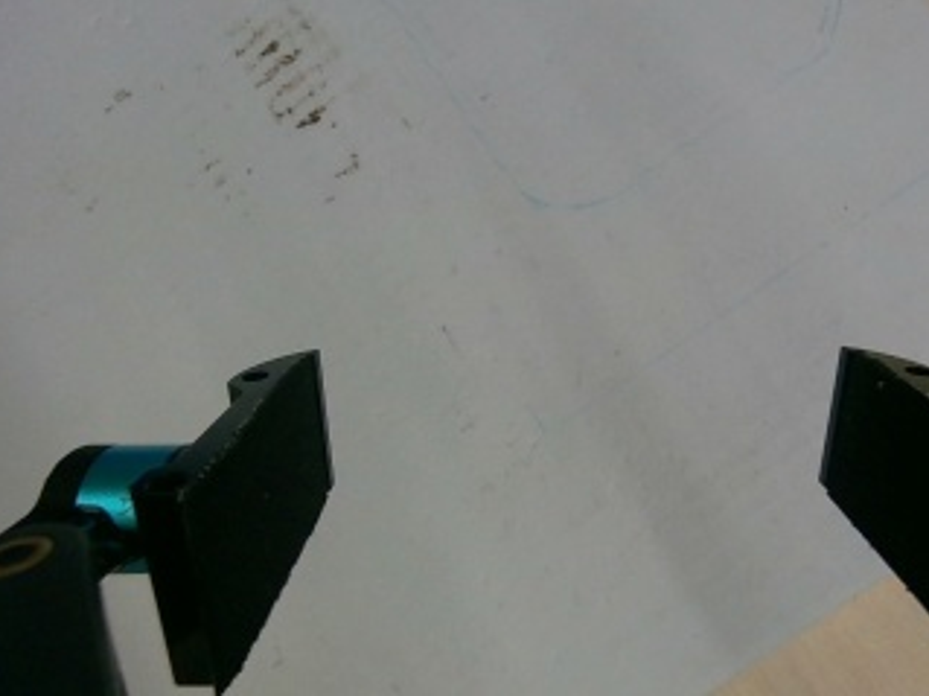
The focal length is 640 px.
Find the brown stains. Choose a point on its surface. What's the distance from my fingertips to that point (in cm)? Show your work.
Where the fingertips would meet: pixel (558, 383), depth ~ 11.2 cm
Brown stains: pixel (286, 85), depth ~ 31.1 cm
Ahead = object depth - fingertip depth = 31.1 - 11.2 = 19.9 cm
Right of the fingertips ~ -11.8 cm
Down from the fingertips ~ -13.5 cm
Distance = sqrt(ahead**2 + right**2 + down**2) = sqrt(19.9**2 + (-11.8)**2 + (-13.5)**2) = 26.8 cm
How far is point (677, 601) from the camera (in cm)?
25.9
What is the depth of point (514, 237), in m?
0.288
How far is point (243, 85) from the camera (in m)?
0.314
